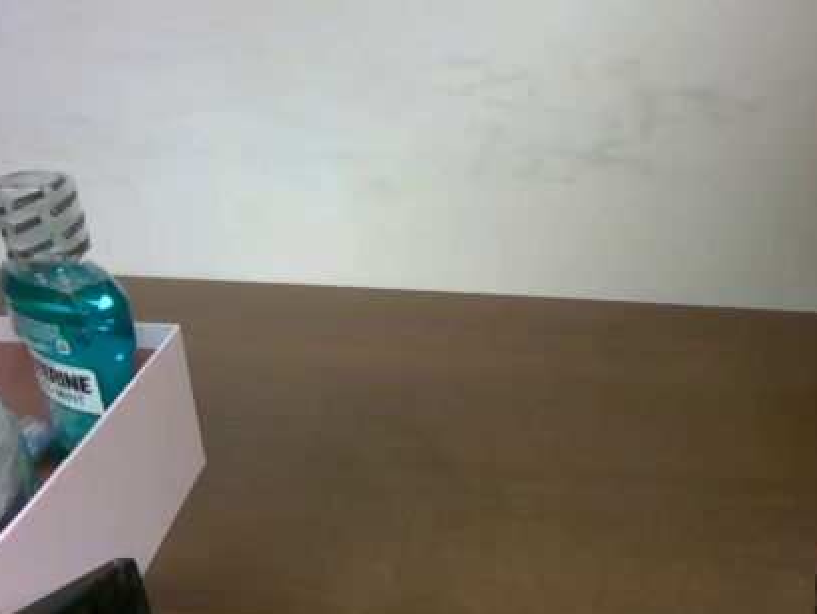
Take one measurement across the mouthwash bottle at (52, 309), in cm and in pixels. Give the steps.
Physical span ≈ 5.1 cm
Edges: (14, 322), (120, 288)
Span in the image = √((120 − 14)² + (322 − 288)²) = 111 px
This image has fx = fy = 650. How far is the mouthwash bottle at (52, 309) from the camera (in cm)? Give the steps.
Depth = focal length × physical span ÷ span in the image = 650 × 5.1 ÷ 111 = 29.9 cm
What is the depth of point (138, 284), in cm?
61.3
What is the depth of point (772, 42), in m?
0.510
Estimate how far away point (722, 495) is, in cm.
38.3
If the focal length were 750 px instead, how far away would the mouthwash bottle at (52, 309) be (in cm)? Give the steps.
Depth = focal length × physical span ÷ span in the image = 750 × 5.1 ÷ 111 = 34.5 cm
